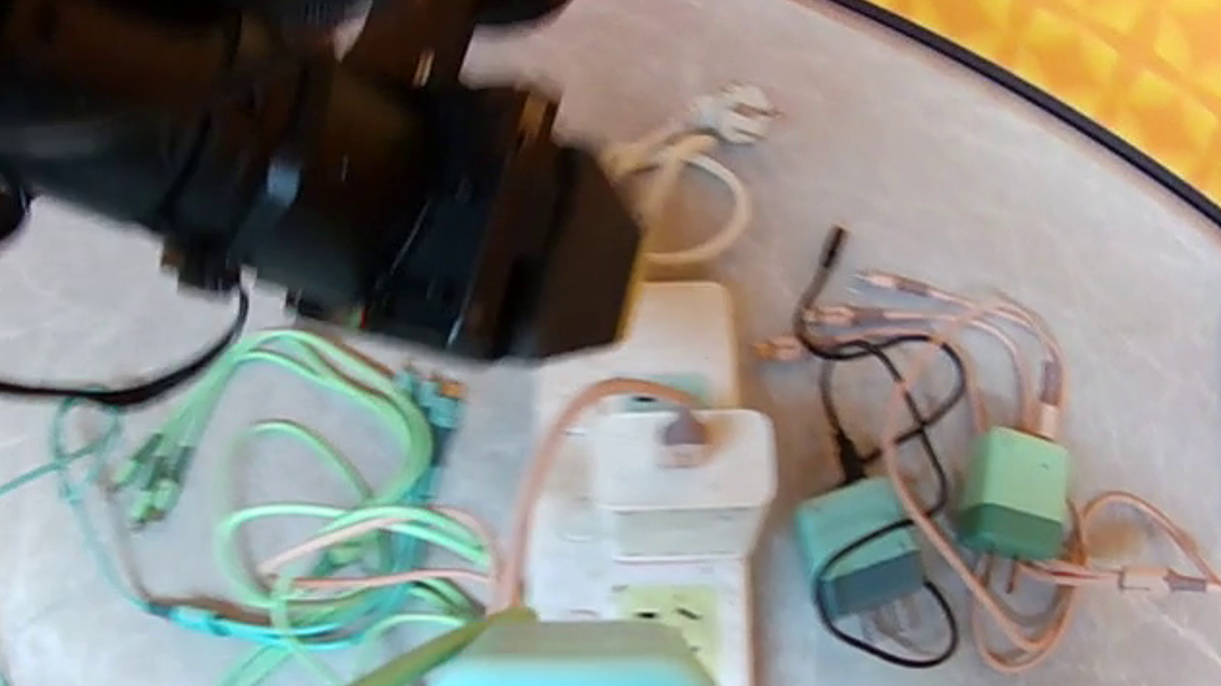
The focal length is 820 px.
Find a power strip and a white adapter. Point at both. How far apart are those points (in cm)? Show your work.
Power strip: at (682, 341), depth ≈ 32.3 cm
White adapter: at (665, 513), depth ≈ 23.4 cm
Difference across the image ≈ 5.2 cm
Depth difference = 32.3 - 23.4 = 8.9 cm
Distance = √(difference across the image² + depth difference²) = √(5.2² + 8.9²) = 10.3 cm
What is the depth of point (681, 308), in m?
0.331
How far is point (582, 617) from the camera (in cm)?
26.8
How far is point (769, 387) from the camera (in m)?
0.343
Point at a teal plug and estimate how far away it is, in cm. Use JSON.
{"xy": [1015, 513], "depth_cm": 26.9}
